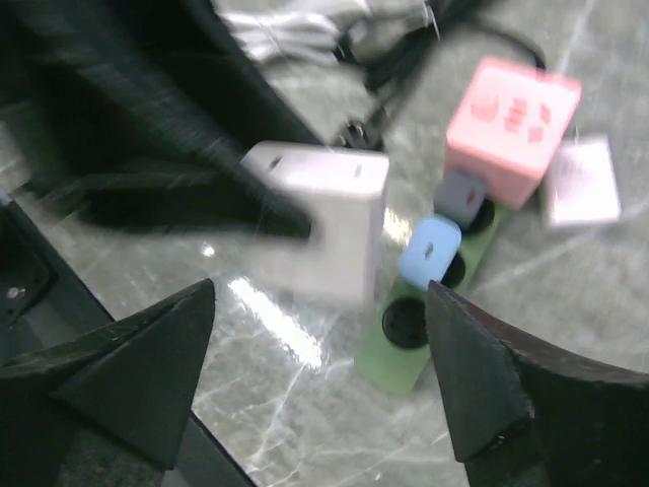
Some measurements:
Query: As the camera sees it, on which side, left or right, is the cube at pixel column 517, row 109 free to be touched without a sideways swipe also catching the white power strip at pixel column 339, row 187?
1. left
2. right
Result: 2.
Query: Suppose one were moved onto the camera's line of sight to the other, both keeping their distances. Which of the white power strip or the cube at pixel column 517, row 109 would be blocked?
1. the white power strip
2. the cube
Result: 2.
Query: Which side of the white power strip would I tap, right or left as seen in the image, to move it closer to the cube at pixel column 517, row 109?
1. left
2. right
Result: 1.
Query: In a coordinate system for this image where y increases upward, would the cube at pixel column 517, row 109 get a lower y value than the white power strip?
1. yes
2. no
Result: 2.
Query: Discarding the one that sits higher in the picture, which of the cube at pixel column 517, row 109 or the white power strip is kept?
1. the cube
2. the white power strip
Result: 2.
